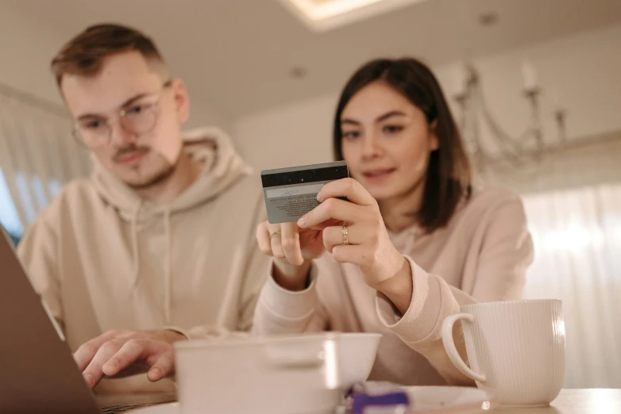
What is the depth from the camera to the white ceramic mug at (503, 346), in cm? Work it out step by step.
Opposite edges: (443, 346), (565, 346)
Real size parallel to the image plane ~ 10.8 cm
Apparent size = 565 - 443 = 122 px
Focal length ~ 530 px
Depth = focal length * real size / apparent size = 530 * 10.8 / 122 = 46.9 cm
